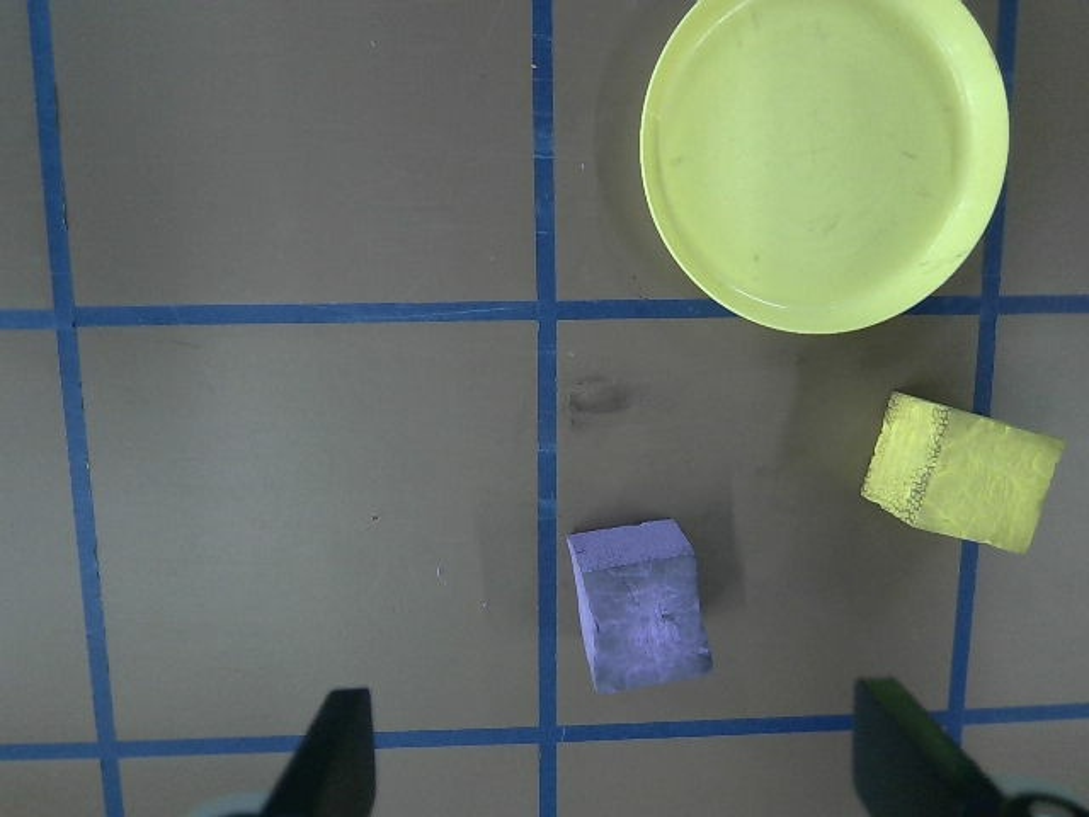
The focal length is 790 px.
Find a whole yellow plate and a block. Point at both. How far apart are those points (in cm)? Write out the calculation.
Whole yellow plate: pixel (826, 137), depth ≈ 39.6 cm
Block: pixel (644, 637), depth ≈ 37.4 cm
Difference across the image ≈ 26.3 cm
Depth difference = 39.6 − 37.4 = 2.2 cm
Total distance = √(difference across the image² + depth difference²) = √(26.3² + 2.2²) = 26.4 cm
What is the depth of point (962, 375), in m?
0.42
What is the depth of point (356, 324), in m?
0.40
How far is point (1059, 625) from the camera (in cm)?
44.9
